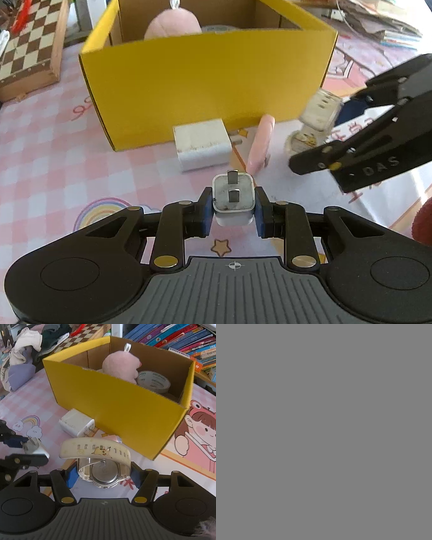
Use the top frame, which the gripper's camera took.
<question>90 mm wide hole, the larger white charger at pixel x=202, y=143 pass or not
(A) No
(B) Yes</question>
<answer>(B) Yes</answer>
